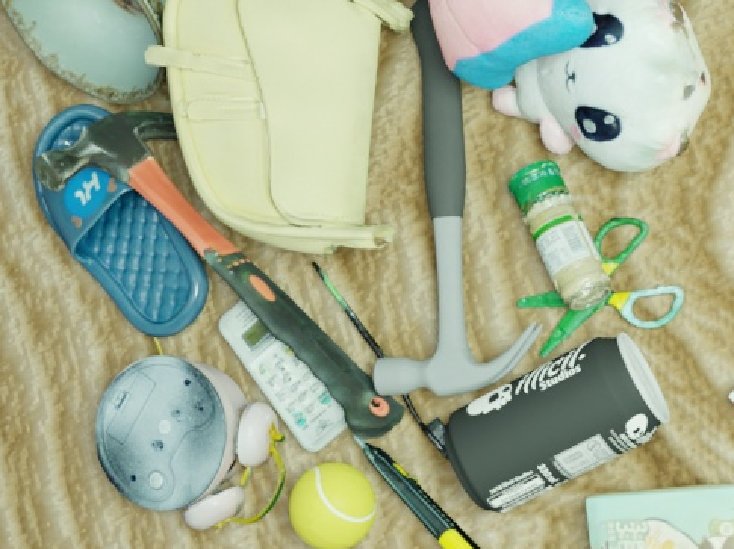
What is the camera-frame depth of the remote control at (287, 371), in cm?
108.2
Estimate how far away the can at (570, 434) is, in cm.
98.3
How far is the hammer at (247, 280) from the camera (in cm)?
107.0
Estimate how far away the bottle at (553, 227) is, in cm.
101.1
